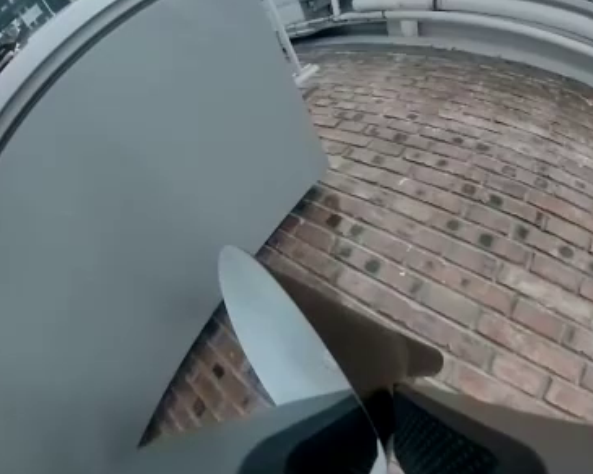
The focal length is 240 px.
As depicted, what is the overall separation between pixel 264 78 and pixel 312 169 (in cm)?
23.9

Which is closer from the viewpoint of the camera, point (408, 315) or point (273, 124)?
point (408, 315)

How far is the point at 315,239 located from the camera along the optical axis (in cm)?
62.0

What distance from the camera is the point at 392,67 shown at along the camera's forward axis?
975mm

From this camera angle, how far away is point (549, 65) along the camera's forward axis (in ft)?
2.03

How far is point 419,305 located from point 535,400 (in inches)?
11.35

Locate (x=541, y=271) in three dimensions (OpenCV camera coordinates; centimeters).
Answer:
(48.4, 5.8, 32.7)

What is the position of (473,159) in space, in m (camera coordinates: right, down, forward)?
(0.457, -0.228, 0.538)

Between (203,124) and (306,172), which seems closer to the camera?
(203,124)

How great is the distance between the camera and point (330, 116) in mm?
904

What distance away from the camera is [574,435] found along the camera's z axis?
0.075ft

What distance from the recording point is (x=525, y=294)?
0.33m

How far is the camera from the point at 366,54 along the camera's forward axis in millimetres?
1155

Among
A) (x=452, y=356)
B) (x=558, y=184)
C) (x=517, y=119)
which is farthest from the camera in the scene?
(x=517, y=119)

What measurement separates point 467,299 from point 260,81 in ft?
1.85

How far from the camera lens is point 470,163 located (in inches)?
21.16

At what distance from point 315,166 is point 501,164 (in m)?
0.49

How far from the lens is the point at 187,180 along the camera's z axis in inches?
16.66

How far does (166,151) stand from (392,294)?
1.545ft

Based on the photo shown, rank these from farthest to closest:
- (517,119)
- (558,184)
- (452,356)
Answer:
(517,119) > (558,184) > (452,356)

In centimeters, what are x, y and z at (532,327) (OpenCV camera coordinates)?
(42.3, 16.2, 29.2)

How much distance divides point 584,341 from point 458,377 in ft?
0.89

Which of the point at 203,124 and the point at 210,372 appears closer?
the point at 203,124
